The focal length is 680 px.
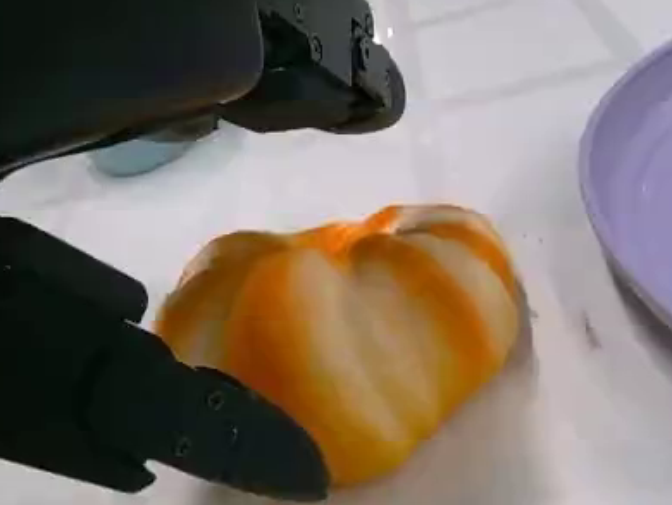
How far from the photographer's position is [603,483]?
16.2cm

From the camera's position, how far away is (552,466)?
169 mm

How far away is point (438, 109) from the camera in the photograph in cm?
30.9

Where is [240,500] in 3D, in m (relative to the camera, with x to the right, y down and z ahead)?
(-0.026, 0.068, 0.183)

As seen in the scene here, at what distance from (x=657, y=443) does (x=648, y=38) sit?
0.670 ft

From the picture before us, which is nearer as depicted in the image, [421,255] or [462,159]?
[421,255]

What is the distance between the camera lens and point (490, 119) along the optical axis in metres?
0.29

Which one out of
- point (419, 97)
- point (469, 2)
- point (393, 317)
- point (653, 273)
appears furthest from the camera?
point (469, 2)

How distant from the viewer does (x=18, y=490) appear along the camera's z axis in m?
0.21

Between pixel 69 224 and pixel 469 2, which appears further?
pixel 469 2

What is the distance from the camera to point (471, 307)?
6.69 inches

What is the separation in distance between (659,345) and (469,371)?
55 mm

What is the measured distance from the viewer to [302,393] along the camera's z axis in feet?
0.49

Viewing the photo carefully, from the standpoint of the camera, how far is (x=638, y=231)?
20.4 cm

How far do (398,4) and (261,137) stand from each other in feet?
0.46

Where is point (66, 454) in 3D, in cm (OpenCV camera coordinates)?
(-3.8, 2.8, 9.2)

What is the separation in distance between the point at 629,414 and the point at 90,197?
267mm

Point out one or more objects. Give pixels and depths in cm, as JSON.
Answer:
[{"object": "bread", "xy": [355, 340], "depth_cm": 15.6}]
